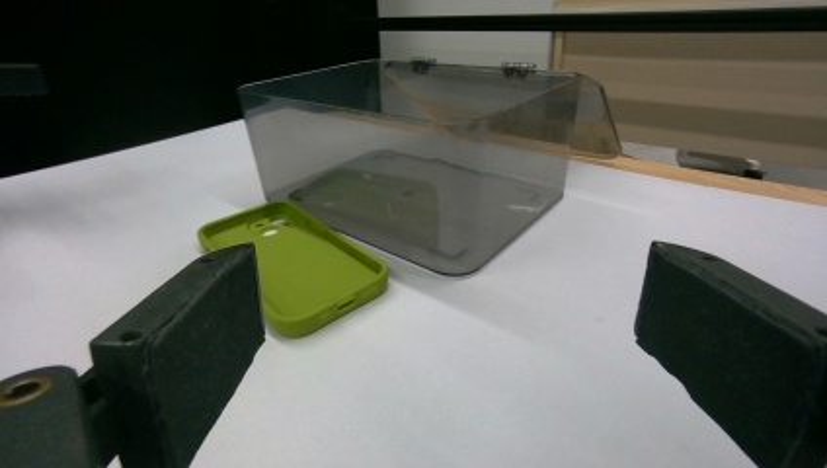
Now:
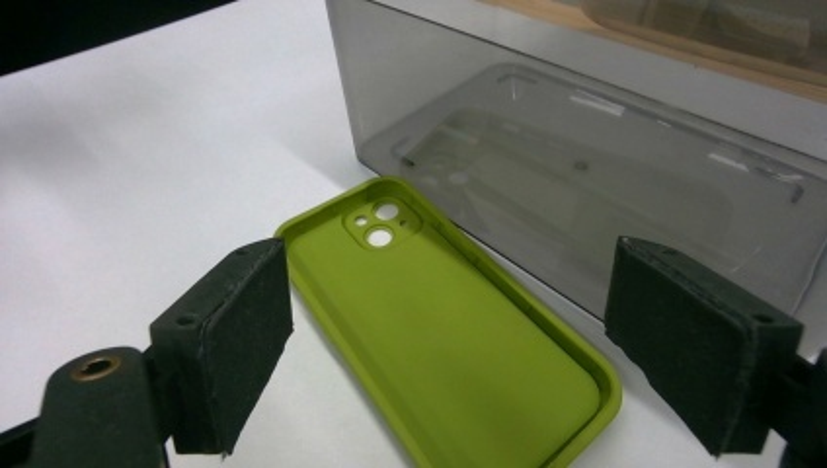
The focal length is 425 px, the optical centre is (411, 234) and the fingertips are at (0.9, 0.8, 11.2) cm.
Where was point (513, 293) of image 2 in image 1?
[344, 246]
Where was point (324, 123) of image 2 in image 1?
[250, 186]
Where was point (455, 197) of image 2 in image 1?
[324, 212]
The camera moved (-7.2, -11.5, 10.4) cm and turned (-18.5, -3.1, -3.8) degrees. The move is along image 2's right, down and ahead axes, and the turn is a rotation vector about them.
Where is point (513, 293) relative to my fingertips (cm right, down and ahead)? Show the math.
Match in image 1: (344, 246)
Lens distortion: small
Without the rotation = (344, 246) rotated by (18.5, 3.1, 3.8) degrees = (369, 102)
Disparity in y = 102 - 293 = -191 px
Pixels from centre = 102 - 234 = -132 px
Depth = (focal length * move down - pixels from centre * move ahead) / disparity = (425 * (-11.5) - (-132) * 10.4) / (-191) = (-4887.5 - (-1372.8)) / (-191) = -3514.7 / (-191) = 18.4 cm
Right of the camera = (x - centre x) * depth / focal length = (513 - 411) * 18.4 / 425 = 4.4 cm
Down from the camera = (y - centre y) * depth / focal length = (293 - 234) * 18.4 / 425 = 2.6 cm
Offset = (right, down, depth) - fingertips = (4.4, 2.6, 18.4) - (0.9, 0.8, 11.2) = (3.5, 1.8, 7.2) cm
If I closed now, would that point be between the fingertips? no
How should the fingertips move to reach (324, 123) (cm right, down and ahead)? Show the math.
Match in image 1: (250, 186)
Lens distortion: small
Without the rotation = (250, 186) rotated by (18.5, 3.1, 3.8) degrees = (270, 28)
Disparity in y = 28 - 123 = -95 px
Pixels from centre = 28 - 234 = -206 px
Depth = (focal length * move down - pixels from centre * move ahead) / disparity = (425 * (-11.5) - (-206) * 10.4) / (-95) = (-4887.5 - (-2142.4)) / (-95) = -2745.1 / (-95) = 28.9 cm
Right of the camera = (x - centre x) * depth / focal length = (324 - 411) * 28.9 / 425 = -5.9 cm
Down from the camera = (y - centre y) * depth / focal length = (123 - 234) * 28.9 / 425 = -7.5 cm
Offset = (right, down, depth) - fingertips = (-5.9, -7.5, 28.9) - (0.9, 0.8, 11.2) = (-6.8, -8.3, 17.7) cm
If I closed now, would that point be between the fingertips? no
